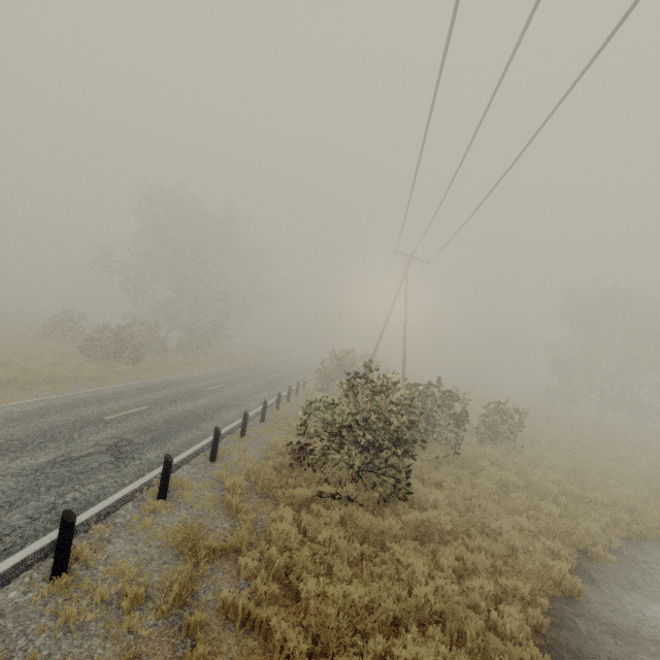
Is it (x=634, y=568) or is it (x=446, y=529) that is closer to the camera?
(x=446, y=529)

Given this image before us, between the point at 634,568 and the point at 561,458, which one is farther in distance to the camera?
the point at 561,458

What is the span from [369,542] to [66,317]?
3258 cm

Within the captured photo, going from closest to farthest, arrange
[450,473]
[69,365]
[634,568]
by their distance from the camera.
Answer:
[634,568]
[450,473]
[69,365]

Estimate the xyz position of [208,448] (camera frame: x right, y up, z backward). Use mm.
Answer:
(-4019, -3916, -10945)

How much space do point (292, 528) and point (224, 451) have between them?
5018mm

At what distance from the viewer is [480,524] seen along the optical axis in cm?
823

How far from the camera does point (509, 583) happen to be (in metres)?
6.25

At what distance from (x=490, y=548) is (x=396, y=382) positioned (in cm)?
422

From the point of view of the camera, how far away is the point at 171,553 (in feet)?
19.6

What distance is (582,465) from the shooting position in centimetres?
1530

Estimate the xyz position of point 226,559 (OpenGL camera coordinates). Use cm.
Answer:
(-190, -420, -604)

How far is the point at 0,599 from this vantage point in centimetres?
451

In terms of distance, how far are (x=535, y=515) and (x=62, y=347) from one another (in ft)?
103

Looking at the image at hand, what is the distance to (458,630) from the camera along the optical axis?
17.5 ft

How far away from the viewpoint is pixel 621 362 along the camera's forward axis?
3425 centimetres

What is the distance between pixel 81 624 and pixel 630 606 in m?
10.2

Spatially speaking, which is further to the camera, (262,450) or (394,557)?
(262,450)

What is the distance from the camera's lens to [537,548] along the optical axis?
7785mm

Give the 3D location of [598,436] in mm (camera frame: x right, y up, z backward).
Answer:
(20568, -8172, -25266)

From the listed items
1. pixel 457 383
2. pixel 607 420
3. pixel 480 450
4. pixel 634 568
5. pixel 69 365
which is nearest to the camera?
pixel 634 568

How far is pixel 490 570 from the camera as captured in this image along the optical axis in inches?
275

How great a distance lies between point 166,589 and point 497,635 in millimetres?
5486
